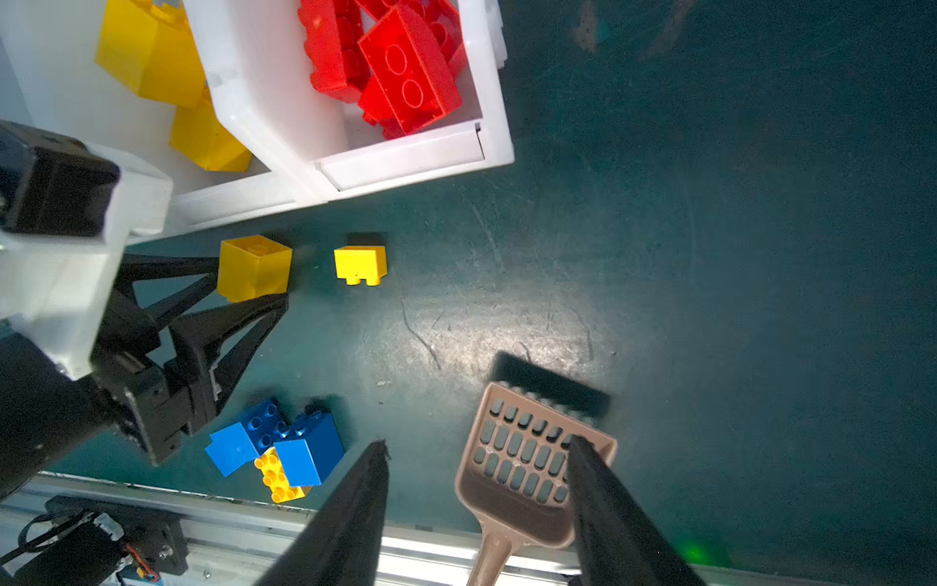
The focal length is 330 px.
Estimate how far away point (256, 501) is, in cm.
32.3
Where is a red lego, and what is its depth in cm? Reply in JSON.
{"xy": [398, 45], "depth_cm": 16.0}
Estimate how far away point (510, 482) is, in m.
0.249
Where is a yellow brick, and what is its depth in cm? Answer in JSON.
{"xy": [148, 53], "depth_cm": 17.0}
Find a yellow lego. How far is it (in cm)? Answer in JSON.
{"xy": [255, 259], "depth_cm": 22.4}
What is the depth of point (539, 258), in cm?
21.3
